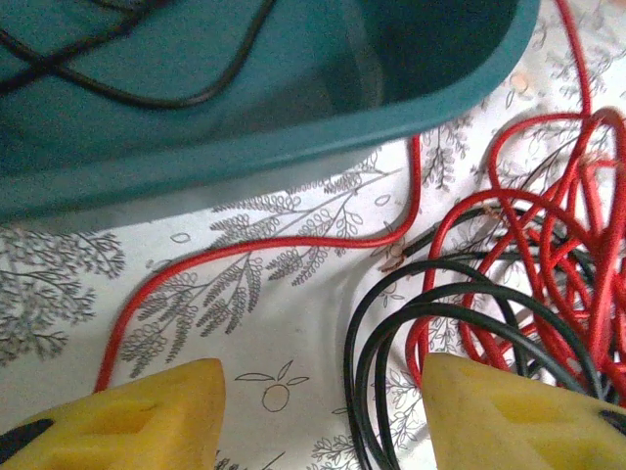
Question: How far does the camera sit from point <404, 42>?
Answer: It's roughly 0.130 m from the lens.

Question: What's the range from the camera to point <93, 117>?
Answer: Somewhere near 0.118 m.

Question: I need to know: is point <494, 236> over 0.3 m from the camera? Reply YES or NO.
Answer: NO

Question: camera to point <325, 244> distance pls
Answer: 0.128 m from the camera.

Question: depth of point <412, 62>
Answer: Looks like 0.127 m.

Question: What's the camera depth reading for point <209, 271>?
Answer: Around 0.120 m.

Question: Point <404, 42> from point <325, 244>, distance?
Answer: It's about 0.074 m.

